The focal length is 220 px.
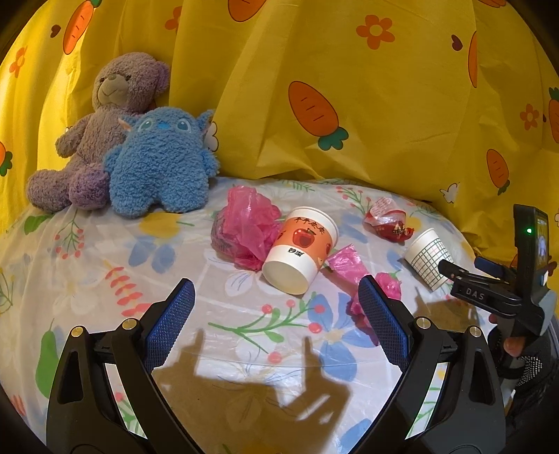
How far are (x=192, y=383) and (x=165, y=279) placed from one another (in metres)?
0.119

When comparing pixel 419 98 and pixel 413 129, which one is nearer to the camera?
pixel 419 98

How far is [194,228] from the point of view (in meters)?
0.280

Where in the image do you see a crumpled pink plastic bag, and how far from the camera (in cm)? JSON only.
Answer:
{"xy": [246, 227], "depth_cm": 21.0}

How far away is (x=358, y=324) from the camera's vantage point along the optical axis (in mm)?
206

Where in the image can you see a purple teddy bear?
[97,129]

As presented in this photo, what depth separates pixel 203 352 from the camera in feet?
0.521

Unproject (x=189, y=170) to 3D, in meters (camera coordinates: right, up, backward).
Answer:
(-0.135, 0.085, -0.293)

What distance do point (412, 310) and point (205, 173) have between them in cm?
36.6

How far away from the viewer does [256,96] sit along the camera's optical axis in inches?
10.61

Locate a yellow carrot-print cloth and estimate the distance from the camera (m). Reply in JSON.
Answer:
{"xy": [349, 87], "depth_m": 0.331}

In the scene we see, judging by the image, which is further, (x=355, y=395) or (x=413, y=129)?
(x=413, y=129)

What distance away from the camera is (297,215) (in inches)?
9.46

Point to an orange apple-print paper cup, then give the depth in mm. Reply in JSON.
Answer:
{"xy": [300, 250], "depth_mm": 206}

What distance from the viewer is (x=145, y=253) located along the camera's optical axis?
0.753 feet

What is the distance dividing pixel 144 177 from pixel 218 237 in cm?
15.7

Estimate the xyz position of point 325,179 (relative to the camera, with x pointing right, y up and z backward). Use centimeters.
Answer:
(10.0, 10.3, -44.8)

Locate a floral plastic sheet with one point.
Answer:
[87, 252]

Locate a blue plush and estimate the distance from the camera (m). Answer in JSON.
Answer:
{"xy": [162, 159], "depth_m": 0.267}

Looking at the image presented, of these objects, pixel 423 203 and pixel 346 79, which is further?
pixel 423 203

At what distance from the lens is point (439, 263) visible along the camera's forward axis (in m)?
0.207

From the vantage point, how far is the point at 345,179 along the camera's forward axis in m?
0.443

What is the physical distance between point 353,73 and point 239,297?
1.386ft
